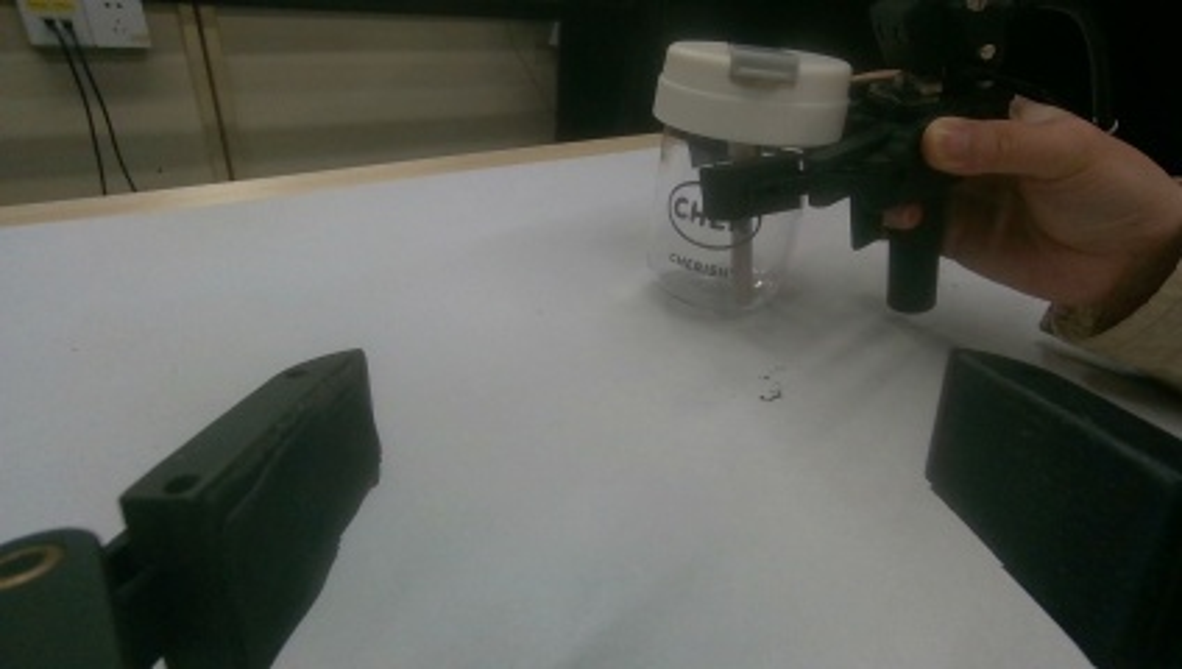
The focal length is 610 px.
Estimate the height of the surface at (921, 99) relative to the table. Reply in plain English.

Its height is 0.112 meters.

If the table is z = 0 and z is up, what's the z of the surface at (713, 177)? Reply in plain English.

Its height is 0.077 meters.

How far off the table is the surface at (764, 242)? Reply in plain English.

It's 0.044 meters up.

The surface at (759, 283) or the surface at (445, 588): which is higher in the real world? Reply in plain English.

It's the surface at (759, 283).

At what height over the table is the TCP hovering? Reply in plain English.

The drop is 0.080 meters.

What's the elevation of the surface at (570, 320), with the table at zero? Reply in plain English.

It's 0.000 meters up.

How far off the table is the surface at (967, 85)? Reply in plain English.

It's 0.119 meters up.

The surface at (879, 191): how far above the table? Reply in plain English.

Its height is 0.080 meters.

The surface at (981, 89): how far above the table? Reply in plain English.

It's 0.118 meters up.

